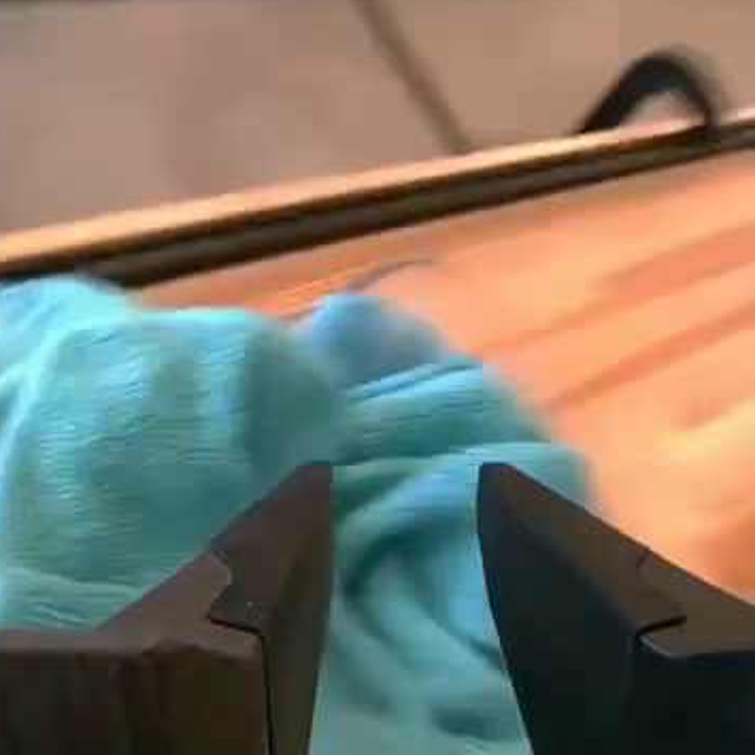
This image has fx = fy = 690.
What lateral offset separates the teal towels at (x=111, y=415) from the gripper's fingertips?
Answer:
It's 7.7 cm to the left.
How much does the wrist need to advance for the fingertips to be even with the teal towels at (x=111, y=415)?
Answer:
8.0 cm ahead.
